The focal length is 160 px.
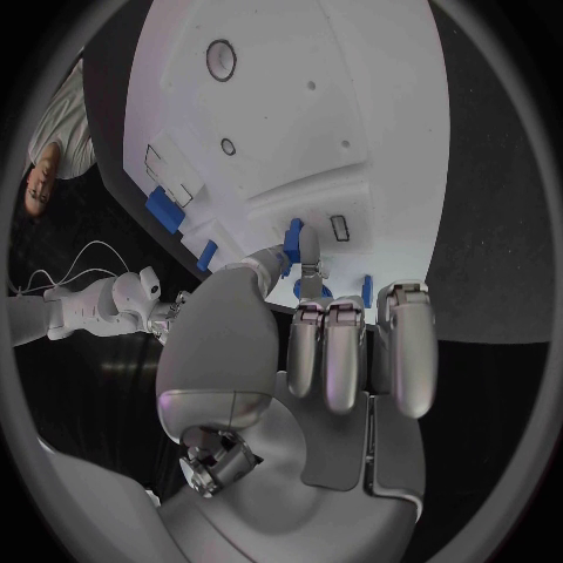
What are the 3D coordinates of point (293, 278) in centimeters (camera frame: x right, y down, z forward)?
(1.5, -0.3, 22.6)

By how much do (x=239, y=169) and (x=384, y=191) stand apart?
0.343 ft

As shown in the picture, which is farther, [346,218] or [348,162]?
[346,218]

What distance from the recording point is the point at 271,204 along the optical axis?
0.441 feet

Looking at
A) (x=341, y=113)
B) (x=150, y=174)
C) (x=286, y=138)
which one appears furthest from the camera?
(x=150, y=174)

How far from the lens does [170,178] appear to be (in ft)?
0.431

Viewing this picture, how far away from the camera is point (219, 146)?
0.098m

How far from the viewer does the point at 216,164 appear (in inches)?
4.81

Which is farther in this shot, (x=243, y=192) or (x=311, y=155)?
(x=243, y=192)

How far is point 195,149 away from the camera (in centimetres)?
11.4

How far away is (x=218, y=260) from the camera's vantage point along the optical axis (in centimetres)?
25.9

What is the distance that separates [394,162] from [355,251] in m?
0.067

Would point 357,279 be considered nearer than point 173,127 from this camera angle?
No

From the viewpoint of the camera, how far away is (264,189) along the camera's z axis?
0.116 meters

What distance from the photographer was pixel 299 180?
0.351ft

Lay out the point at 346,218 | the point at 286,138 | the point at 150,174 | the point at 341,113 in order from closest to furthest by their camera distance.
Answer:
the point at 341,113 < the point at 286,138 < the point at 346,218 < the point at 150,174

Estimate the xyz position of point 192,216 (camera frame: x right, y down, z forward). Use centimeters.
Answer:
(-13.5, -7.7, 20.7)

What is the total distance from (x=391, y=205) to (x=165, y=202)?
260 mm

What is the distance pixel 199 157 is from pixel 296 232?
0.108 metres

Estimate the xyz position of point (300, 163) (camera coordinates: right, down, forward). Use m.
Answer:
(0.011, -0.059, 0.089)

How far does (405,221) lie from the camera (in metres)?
0.090

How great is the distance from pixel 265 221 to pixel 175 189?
0.109 meters
